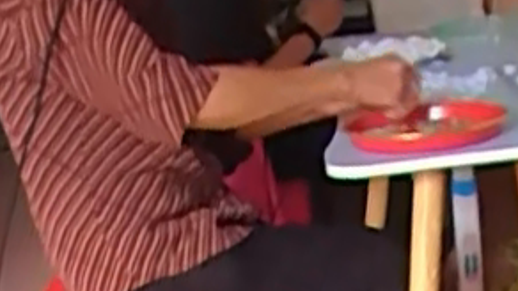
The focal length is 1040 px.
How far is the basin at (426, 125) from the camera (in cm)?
137.5
